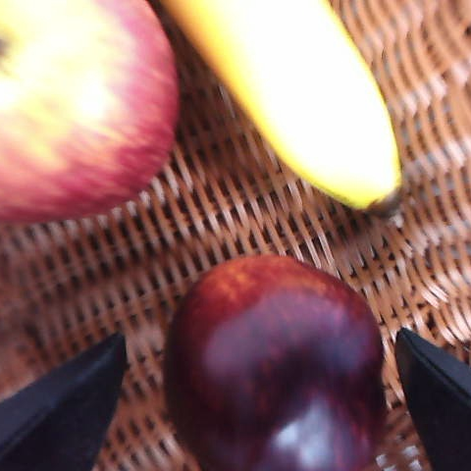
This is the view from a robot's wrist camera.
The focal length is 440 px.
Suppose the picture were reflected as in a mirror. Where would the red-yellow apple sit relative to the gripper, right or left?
Right

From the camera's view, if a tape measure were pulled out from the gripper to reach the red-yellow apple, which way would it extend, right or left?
Left

